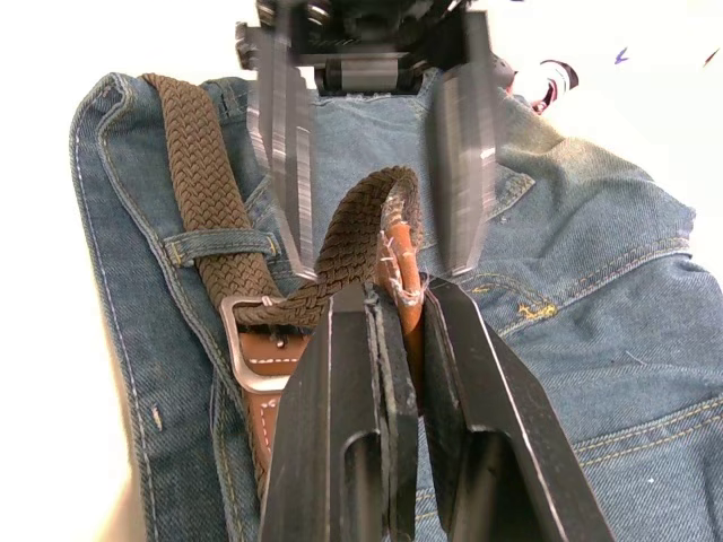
What's the as-the-crow-flies distance from the spot at (549, 338) to the belt at (216, 203) in inches?
Answer:
Approx. 6.7 inches.
What's the depth to the spot at (170, 339) in inches?
Answer:
Approx. 6.5 inches.
Camera-to-belt at (216, 203) range in inches?
Answer:
Approx. 8.1 inches.
distance camera the spot at (267, 127)
Use inches.
Answer:
Approx. 4.6 inches.
Depth estimate for the spot at (444, 383), please. Use inches.
Answer:
Approx. 2.5 inches.
What's the camera depth reading for the spot at (620, 208) in inches?
Answer:
Approx. 10.1 inches.
How far apart are the spot at (444, 383) and the spot at (267, 127) in real space, point to point in inches?
Answer:
Approx. 3.3 inches.
